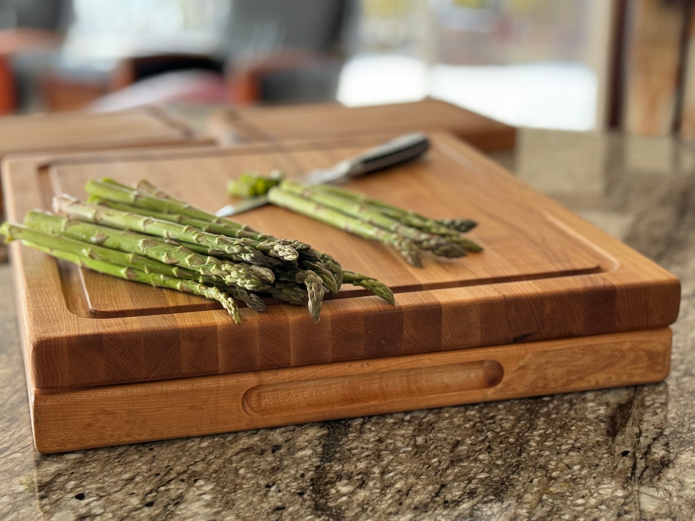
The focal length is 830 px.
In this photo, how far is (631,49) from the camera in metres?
2.78

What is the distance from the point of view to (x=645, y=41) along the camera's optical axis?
2.64 m

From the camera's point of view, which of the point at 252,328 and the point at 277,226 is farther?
the point at 277,226

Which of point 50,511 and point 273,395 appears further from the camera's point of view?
point 273,395

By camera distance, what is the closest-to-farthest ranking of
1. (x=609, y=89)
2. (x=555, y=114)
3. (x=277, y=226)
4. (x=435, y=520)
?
(x=435, y=520), (x=277, y=226), (x=609, y=89), (x=555, y=114)

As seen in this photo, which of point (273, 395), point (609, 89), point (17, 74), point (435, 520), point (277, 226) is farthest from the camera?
point (17, 74)

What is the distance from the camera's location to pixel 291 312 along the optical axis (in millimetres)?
805

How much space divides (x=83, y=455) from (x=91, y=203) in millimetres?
350

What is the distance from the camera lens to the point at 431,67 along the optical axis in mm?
6484

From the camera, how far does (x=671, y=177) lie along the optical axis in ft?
5.87

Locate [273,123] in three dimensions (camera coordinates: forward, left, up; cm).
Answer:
(181, 16, 30)

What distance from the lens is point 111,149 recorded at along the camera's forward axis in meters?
1.58

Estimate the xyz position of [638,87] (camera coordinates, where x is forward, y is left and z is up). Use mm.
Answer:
(2617, -919, 546)

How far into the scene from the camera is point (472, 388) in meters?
0.87

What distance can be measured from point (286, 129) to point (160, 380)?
1063 millimetres

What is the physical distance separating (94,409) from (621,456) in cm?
49

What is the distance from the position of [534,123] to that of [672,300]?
5291 mm

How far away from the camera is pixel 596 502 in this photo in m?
0.71

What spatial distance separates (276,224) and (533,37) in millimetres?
5326

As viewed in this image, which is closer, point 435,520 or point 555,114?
point 435,520

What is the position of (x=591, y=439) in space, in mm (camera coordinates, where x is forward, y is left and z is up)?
(806, -237, -174)

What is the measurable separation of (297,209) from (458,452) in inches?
18.4

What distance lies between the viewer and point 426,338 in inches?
33.0
